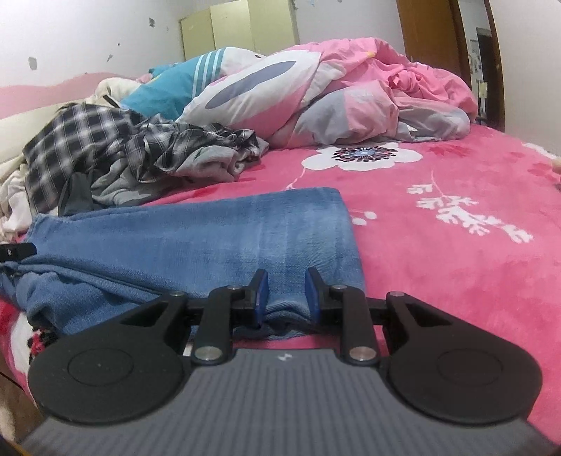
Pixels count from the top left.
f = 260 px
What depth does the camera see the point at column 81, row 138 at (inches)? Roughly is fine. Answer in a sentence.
Seen from the camera, the point at column 81, row 138 lies at a depth of 17 inches.

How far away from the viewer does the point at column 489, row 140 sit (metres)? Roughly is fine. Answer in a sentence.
In camera coordinates, the point at column 489, row 140 has a depth of 0.52 metres.

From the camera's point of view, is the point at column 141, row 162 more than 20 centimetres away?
yes

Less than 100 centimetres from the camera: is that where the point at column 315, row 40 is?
no

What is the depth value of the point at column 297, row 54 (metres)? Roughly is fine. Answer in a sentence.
Measured from the camera, the point at column 297, row 54 is 0.58 metres away.

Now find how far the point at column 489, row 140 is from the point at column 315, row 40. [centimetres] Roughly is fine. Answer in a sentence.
The 3D distance between the point at column 315, row 40 and the point at column 489, row 140 comes to 242 centimetres.

